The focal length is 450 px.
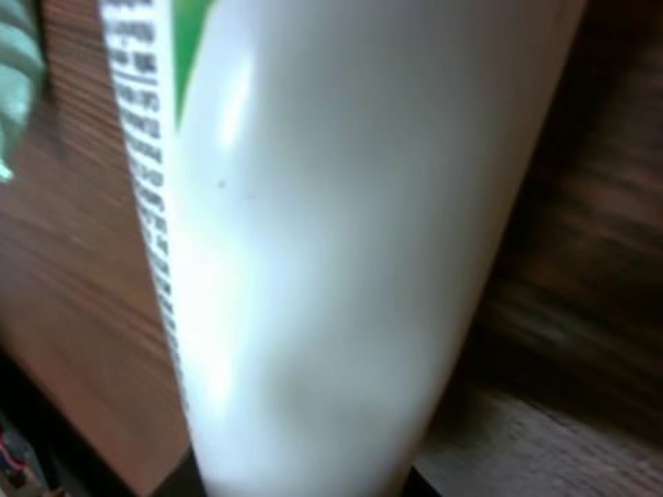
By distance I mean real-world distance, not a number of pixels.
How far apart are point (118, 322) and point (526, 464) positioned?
16.5cm

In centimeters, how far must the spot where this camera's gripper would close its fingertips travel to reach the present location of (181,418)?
11.7

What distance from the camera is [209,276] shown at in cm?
5.2

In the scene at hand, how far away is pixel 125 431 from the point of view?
0.245 metres

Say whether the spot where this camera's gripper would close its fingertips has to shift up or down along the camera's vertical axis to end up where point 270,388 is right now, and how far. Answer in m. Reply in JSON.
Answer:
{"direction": "up", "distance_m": 0.017}

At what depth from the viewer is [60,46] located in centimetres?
13.1

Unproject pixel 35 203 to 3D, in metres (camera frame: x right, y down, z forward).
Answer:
(-0.136, -0.021, 0.193)

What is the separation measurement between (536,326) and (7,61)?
0.532ft

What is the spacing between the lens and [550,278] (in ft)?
0.251

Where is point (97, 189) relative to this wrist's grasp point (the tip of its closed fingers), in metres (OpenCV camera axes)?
(-0.076, -0.055, 0.059)

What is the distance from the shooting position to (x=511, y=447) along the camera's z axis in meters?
0.094

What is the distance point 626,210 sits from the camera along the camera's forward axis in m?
0.067

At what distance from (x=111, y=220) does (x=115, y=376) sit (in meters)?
0.104

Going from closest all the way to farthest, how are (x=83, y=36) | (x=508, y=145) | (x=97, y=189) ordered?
1. (x=508, y=145)
2. (x=83, y=36)
3. (x=97, y=189)

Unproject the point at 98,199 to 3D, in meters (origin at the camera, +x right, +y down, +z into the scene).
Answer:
(-0.084, -0.018, 0.155)

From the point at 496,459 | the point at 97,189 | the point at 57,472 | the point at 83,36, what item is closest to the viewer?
the point at 496,459

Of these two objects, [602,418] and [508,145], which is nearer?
[508,145]

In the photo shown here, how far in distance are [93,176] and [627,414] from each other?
6.31 inches

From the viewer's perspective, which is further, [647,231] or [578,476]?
[578,476]

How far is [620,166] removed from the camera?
0.065 m

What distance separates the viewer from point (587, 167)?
0.220 ft

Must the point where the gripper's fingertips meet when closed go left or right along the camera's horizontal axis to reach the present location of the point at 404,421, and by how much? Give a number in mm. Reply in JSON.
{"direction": "right", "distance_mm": 18}

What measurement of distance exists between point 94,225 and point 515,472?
0.516 ft

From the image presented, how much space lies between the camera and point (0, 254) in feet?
0.846

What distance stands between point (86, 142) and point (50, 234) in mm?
75

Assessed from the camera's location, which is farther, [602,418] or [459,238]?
[602,418]

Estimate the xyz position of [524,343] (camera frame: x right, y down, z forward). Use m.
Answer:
(0.035, 0.017, 0.084)
